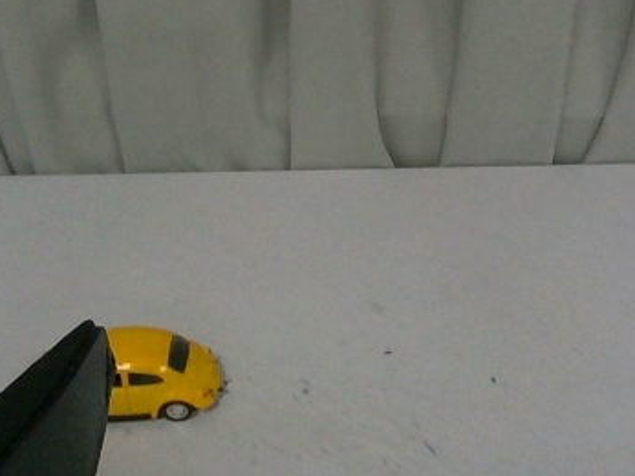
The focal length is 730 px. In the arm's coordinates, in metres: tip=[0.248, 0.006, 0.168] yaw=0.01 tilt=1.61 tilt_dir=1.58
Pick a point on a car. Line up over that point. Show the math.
Car: pixel (152, 376)
Spot straight below the gripper: below the picture
Error right in the picture ≈ -0.091 m
Error up in the picture ≈ 0.187 m
Picture right, in the arm's axes = (cos(yaw), sin(yaw)) = (cos(0.01), sin(0.01)) = (1.000, 0.010)
Picture up, in the arm's axes = (-sin(yaw), cos(yaw)) = (-0.010, 1.000)
Move = error right × picture right + error up × picture up = -0.091 × (1.000, 0.010) + 0.187 × (-0.010, 1.000) = (-0.093, 0.186) m
New position = tip + move = (0.248, 0.006) + (-0.093, 0.186) = (0.155, 0.192) m
Distance to move = √((-0.093)² + 0.186²) = 0.208 m
Lined up already (within 0.02 m)? 0.208 ≥ 0.02, so no
